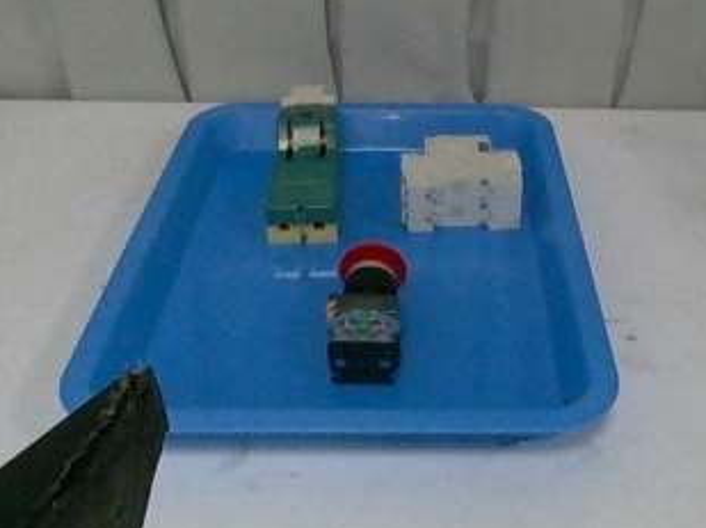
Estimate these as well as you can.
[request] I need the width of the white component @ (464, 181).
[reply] 7.5 cm
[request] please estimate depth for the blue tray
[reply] 53.0 cm
